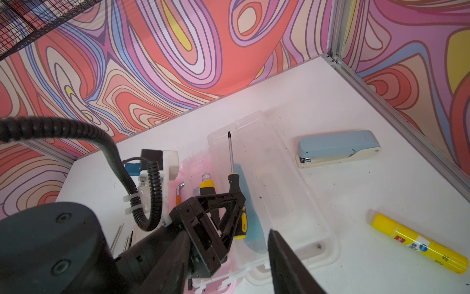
which direction should the robot hand go, and how much, to face the yellow glue stick at (416, 246) straight on
No need to be exact. Spell it out. twenty-eight centimetres to the right, fourteen centimetres down
Is the pale blue stapler at (335, 148) on the left or right of the gripper as seen in the photo? right
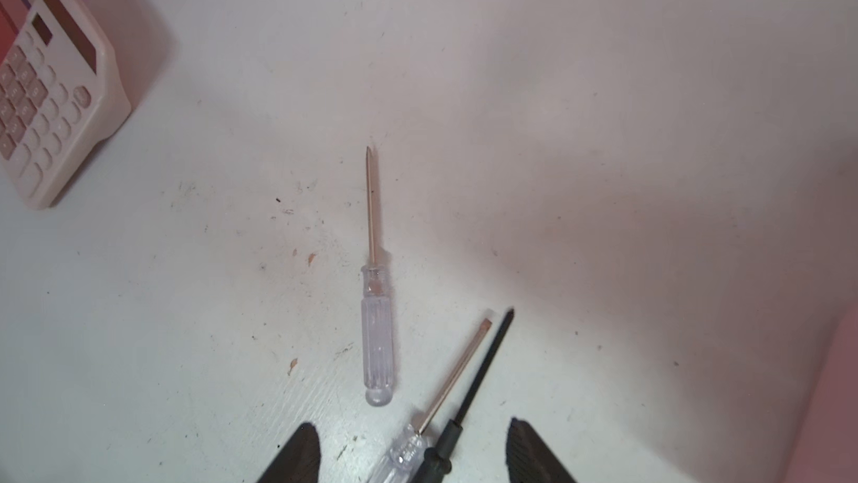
which direction should the robot hand go, and how much, to face the pink calculator at (48, 106) straight on
No need to be exact. Spell it out. twenty-seven centimetres to the left, five centimetres up
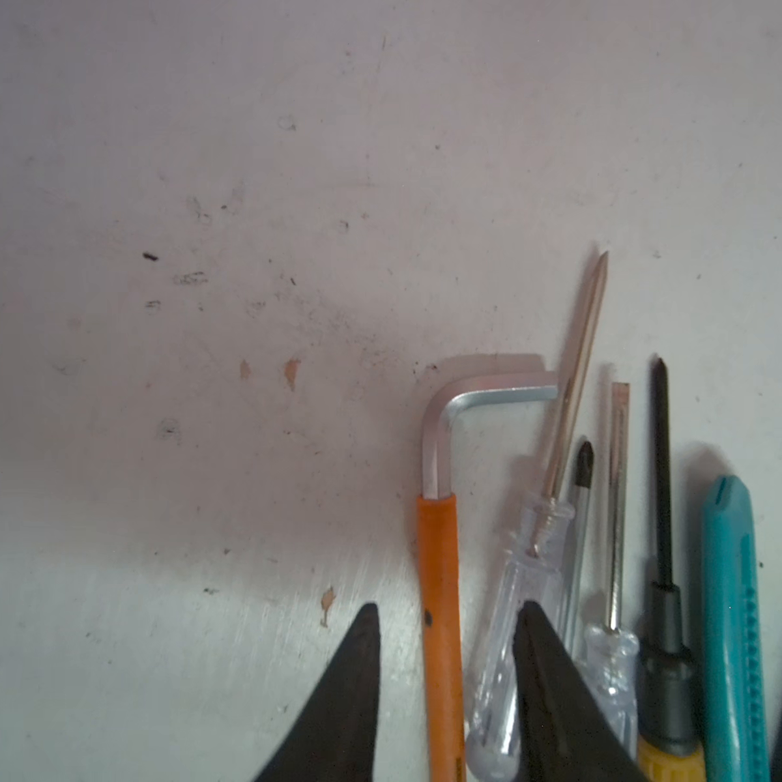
which direction should the robot hand go, and how much, to face the orange-sleeved hex key at (441, 644) straight on
No need to be exact. Spell it out. zero centimetres to the right, three centimetres down
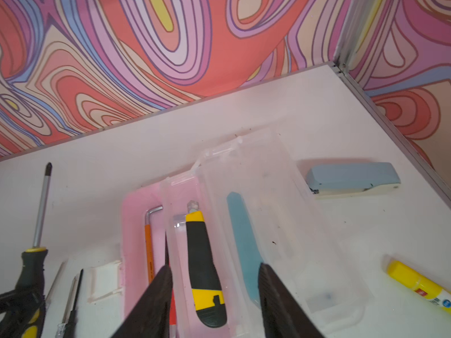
which direction should the robot hand go, and how much, to face the glue stick straight on
No need to be exact. Spell it out. thirty centimetres to the right, seventeen centimetres down
